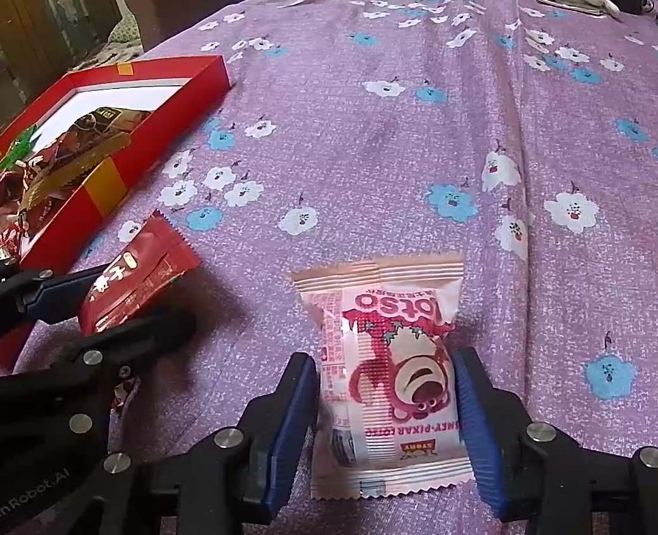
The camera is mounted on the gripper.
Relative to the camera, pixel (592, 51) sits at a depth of 0.235 m.
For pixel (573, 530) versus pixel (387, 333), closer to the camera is pixel (573, 530).
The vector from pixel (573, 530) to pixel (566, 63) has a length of 0.303 m.
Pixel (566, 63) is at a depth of 0.227 m.
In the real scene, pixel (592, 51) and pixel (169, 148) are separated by 0.342 m, point to point.
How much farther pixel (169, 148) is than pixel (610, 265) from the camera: 0.116 m.
